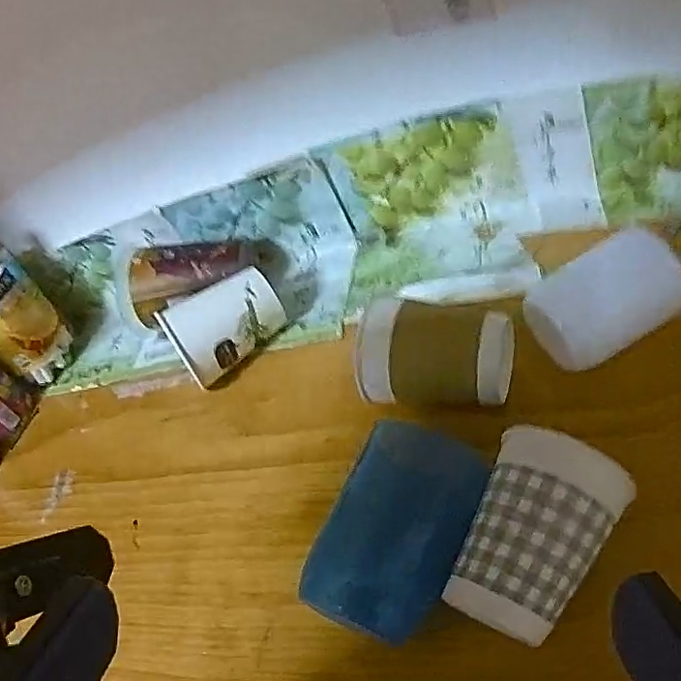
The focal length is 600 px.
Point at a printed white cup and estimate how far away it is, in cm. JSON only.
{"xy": [553, 499], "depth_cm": 24.4}
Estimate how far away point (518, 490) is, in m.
0.253
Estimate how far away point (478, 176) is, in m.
0.442
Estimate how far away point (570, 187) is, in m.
0.437
